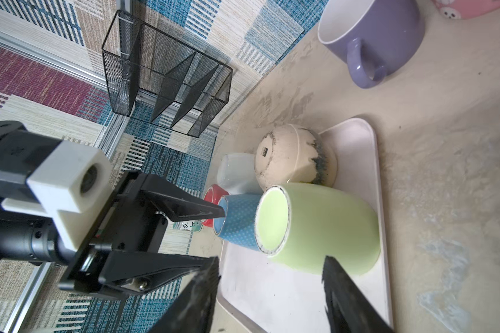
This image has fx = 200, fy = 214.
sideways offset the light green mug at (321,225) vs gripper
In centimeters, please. Looks like 4.3cm to the right.
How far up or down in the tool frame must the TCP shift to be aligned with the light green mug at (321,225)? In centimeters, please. Shift 3.9cm down.
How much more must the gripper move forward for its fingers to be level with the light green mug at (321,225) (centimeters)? 6.6cm from the fingertips.
